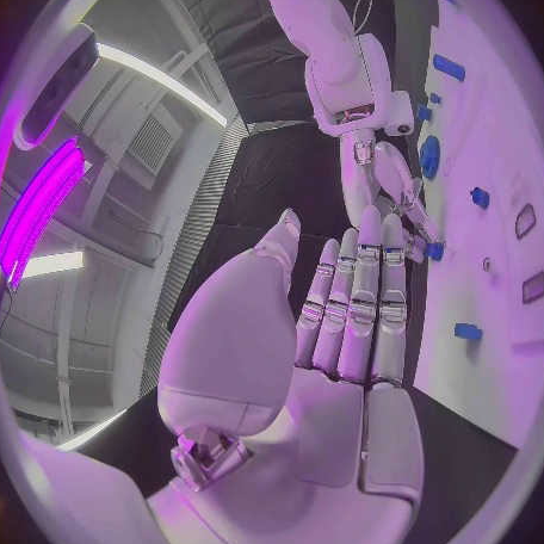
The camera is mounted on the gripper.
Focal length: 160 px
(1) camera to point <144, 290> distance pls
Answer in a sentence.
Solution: Its depth is about 56.8 inches.
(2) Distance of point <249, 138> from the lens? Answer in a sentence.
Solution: Its depth is about 48.5 inches.
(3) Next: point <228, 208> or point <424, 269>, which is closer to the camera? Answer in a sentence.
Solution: Point <424, 269> is closer to the camera.
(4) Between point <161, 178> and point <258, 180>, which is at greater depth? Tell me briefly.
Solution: Farther: point <161, 178>
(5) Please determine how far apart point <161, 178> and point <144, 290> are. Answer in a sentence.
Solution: That's roughly 42.3 inches.
